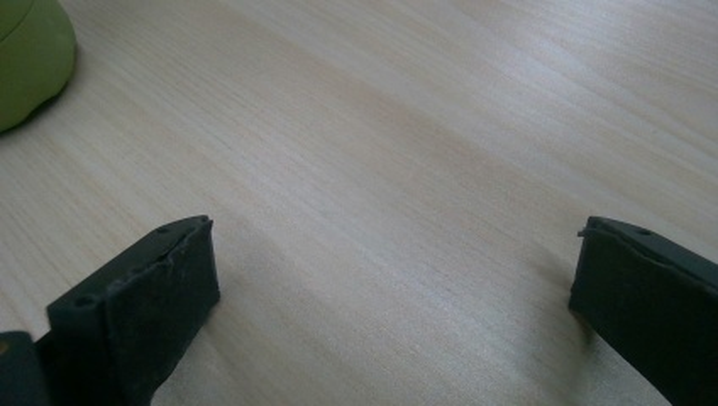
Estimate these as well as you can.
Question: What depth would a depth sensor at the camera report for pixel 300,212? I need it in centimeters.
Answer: Approximately 10.7 cm

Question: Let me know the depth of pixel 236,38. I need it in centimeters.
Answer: Approximately 14.0 cm

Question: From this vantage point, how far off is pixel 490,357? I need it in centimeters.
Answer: Approximately 9.0 cm

